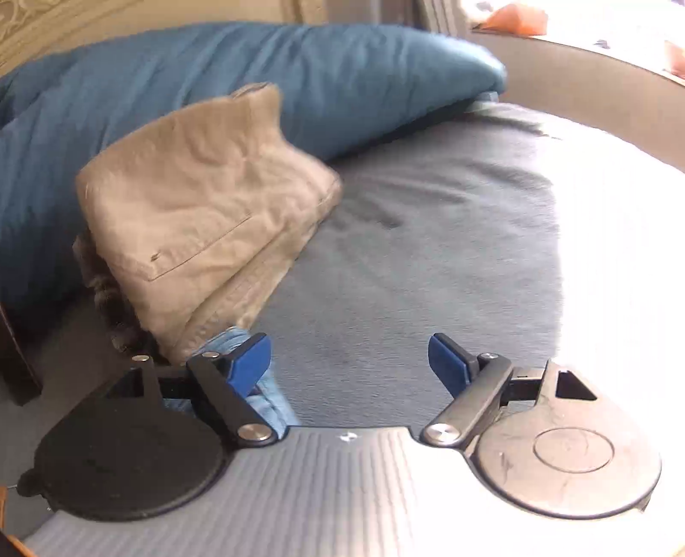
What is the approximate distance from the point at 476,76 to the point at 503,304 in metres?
0.47

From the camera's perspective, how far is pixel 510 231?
0.27m

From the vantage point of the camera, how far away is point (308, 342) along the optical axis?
8.82 inches

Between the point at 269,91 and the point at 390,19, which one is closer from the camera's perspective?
the point at 269,91

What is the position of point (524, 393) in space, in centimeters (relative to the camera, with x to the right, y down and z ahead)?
(5.2, 3.6, 7.9)

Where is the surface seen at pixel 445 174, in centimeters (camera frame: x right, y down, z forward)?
(11.3, -11.3, 35.5)

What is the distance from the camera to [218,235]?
249 millimetres

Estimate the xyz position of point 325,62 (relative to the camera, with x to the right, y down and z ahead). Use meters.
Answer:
(-0.033, -0.291, 0.381)

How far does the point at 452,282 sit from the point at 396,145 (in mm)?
269

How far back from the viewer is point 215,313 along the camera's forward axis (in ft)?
0.81

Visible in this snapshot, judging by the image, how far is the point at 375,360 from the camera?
20.4 cm

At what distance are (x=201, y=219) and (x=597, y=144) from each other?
0.56m

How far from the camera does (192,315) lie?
0.775 feet

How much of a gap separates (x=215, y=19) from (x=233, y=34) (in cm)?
48.7

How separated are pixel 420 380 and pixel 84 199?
303 millimetres

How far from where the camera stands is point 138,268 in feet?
0.67

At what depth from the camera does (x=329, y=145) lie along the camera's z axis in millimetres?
414

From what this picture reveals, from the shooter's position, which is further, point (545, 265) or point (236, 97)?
point (236, 97)

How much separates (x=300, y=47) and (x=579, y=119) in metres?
1.06

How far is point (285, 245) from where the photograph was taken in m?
0.30

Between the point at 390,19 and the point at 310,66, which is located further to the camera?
the point at 390,19

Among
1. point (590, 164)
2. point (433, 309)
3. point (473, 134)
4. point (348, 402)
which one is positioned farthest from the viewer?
point (473, 134)

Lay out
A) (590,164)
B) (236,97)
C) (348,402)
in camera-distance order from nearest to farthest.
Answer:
(348,402) < (236,97) < (590,164)
